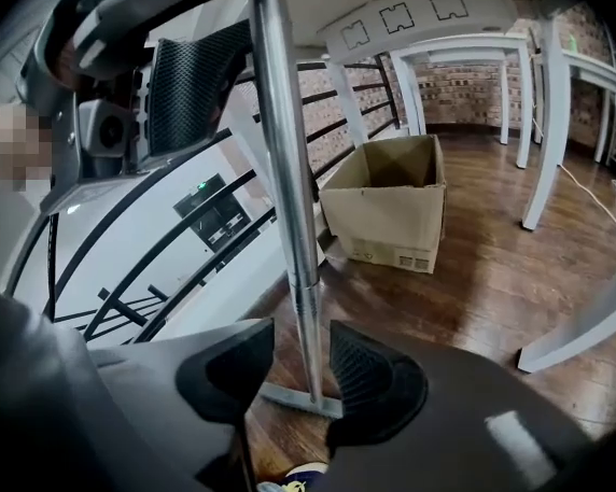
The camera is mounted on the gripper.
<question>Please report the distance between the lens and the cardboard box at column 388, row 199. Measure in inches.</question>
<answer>Close to 11.9 inches.</answer>
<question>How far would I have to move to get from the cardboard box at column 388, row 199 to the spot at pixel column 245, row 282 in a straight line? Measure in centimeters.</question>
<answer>Looks like 53.7 centimeters.</answer>
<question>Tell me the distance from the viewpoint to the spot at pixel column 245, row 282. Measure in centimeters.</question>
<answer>Maybe 57.9 centimeters.</answer>
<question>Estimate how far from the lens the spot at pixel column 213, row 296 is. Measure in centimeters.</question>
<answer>Approximately 55.4 centimeters.</answer>
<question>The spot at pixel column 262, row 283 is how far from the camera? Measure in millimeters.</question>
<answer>618 millimeters or so.</answer>
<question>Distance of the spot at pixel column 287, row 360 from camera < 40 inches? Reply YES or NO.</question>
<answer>YES</answer>
